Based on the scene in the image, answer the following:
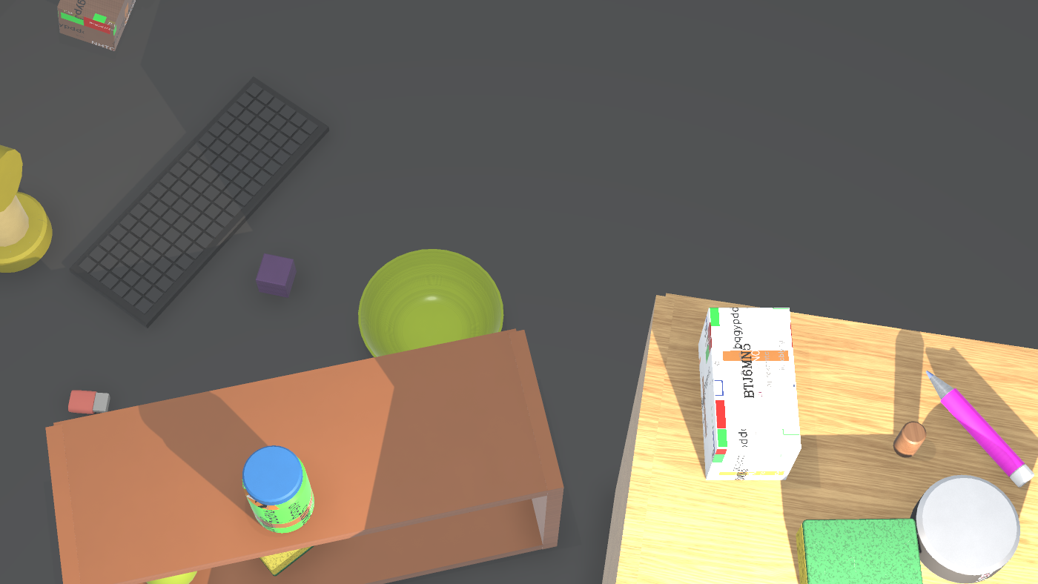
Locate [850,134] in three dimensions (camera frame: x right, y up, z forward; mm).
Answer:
(441, 210, 2176)

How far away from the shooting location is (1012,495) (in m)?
1.383

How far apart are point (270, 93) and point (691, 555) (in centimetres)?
106.2

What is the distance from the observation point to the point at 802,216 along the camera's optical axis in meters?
2.123

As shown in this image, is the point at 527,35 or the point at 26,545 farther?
the point at 527,35

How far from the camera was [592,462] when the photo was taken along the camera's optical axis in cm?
197.6

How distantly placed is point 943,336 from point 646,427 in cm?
27.9

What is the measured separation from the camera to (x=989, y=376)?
4.688ft

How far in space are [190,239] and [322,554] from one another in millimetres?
453

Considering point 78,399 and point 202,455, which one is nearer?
point 202,455

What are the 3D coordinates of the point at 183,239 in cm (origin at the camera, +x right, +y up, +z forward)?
(-42.6, 6.6, 207.8)

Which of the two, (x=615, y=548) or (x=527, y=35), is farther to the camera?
(x=527, y=35)

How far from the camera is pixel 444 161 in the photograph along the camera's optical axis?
84.68 inches

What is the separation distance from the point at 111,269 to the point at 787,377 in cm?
103.5

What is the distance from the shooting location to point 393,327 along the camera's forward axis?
2.041 metres

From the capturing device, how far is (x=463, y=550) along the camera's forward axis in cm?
191.0

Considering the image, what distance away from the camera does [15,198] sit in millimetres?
2012
